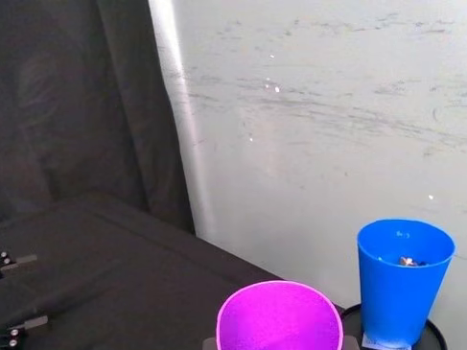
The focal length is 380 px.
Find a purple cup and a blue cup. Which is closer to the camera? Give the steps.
Purple cup: at (279, 328), depth ≈ 17.5 cm
Blue cup: at (399, 292), depth ≈ 24.5 cm
Compare the depths: 17.5 < 24.5
Closer: purple cup
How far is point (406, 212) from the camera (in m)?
0.64
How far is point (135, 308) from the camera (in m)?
0.48
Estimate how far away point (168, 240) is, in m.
0.62
